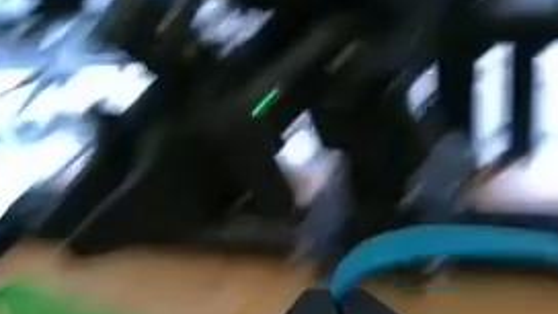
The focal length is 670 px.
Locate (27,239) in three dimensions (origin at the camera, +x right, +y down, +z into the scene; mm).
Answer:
(-250, 82, 652)

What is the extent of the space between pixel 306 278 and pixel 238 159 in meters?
0.261

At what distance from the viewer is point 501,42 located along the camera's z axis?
0.854 meters

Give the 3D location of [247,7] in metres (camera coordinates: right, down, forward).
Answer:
(-0.017, -0.080, 0.363)

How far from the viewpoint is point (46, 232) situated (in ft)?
1.178

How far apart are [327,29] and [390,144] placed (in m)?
0.115

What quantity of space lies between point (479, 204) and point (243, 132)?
1.051 ft

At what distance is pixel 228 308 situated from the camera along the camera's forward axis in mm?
511

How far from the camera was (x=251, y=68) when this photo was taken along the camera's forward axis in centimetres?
36.7

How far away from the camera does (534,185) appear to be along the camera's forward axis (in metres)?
0.567

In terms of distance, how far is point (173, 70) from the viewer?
340 mm

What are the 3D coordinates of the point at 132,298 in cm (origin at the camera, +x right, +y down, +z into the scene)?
(-12.2, 11.8, 54.2)

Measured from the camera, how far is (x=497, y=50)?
2.829 feet

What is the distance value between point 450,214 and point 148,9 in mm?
306

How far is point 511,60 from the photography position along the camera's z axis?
0.861m

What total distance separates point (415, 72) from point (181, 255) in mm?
264

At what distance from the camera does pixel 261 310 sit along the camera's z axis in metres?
0.503
